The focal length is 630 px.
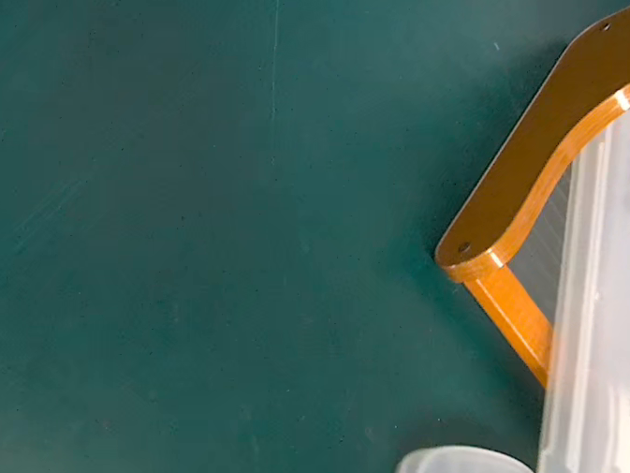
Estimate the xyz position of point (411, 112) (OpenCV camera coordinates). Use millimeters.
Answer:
(43, -56, 320)

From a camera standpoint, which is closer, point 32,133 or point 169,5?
point 32,133

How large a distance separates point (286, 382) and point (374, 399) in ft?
0.154

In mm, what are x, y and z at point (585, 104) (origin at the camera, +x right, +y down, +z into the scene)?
(121, -57, 321)

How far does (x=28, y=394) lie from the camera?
20.9cm

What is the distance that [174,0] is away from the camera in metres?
0.255

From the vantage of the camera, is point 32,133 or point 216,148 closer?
point 32,133

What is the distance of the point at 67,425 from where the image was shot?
21.5 cm

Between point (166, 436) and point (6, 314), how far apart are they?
0.246ft

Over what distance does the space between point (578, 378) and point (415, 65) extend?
15.6 cm

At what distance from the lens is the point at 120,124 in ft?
0.778

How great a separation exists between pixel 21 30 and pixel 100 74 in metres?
0.032

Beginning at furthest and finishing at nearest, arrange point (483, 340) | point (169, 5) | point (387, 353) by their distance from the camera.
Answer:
point (483, 340) > point (387, 353) > point (169, 5)

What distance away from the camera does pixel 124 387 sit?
0.749 feet

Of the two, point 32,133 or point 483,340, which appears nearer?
point 32,133

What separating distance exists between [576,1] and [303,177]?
21.5cm

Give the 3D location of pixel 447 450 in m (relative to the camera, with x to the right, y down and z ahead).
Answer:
(0.056, 0.090, 0.299)

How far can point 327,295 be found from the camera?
0.284 metres

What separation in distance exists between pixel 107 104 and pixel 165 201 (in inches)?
1.66

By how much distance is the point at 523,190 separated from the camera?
306mm

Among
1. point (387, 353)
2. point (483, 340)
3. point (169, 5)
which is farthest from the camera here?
point (483, 340)

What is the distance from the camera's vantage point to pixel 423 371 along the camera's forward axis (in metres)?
0.311

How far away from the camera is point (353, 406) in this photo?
0.941 ft
